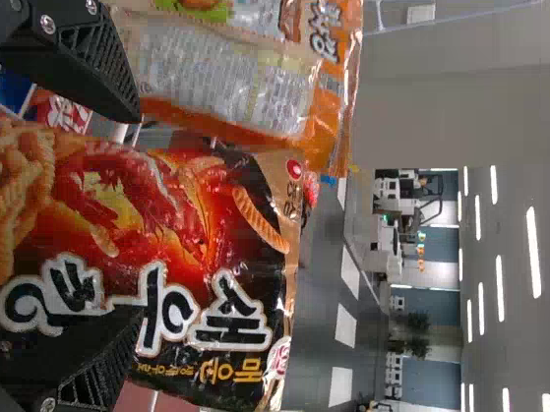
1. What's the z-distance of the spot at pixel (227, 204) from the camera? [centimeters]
Around 23.0 centimeters
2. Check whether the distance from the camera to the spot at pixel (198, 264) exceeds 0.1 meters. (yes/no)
Yes
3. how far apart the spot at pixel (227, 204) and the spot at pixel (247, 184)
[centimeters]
Around 1.8 centimeters
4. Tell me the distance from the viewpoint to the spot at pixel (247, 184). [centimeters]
Around 23.8 centimeters
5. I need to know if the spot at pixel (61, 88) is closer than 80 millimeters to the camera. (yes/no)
No
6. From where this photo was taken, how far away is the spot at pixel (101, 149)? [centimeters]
Around 22.1 centimeters
